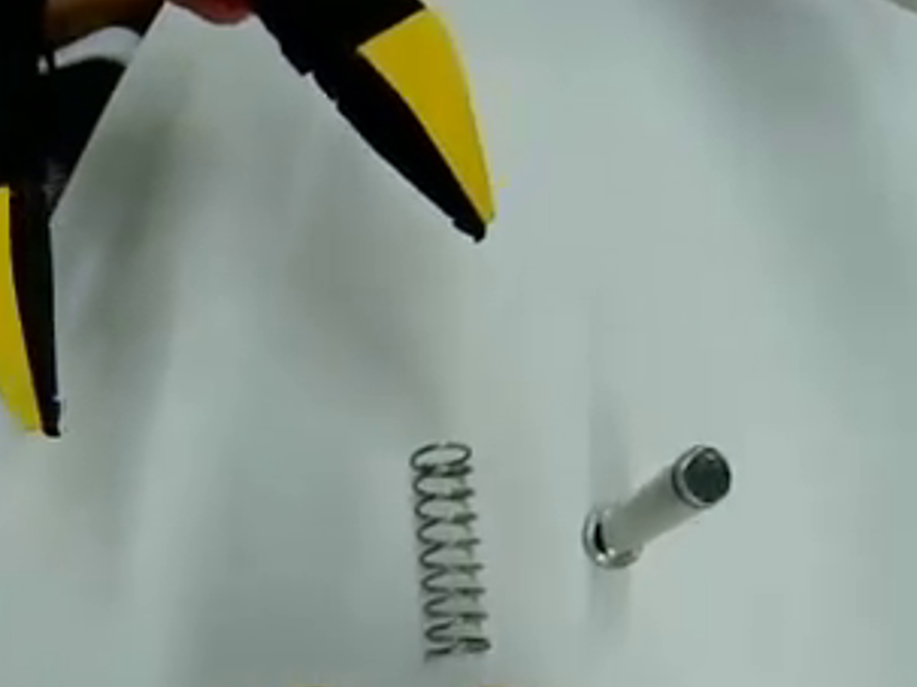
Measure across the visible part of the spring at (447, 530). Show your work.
Physical size ≈ 5.4 cm
Endpoints: (441, 442), (457, 651)
Size in pixels = √((457 − 441)² + (651 − 442)²) = 210 px
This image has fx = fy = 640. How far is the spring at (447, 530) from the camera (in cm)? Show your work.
Distance from the camera = focal length × physical size / size in pixels = 640 × 5.4 / 210 = 16.5 cm
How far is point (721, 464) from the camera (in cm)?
10.3
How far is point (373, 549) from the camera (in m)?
0.160
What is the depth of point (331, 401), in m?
0.177
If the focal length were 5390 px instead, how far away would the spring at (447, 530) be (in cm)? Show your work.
Distance from the camera = focal length × physical size / size in pixels = 5390 × 5.4 / 210 = 138.6 cm
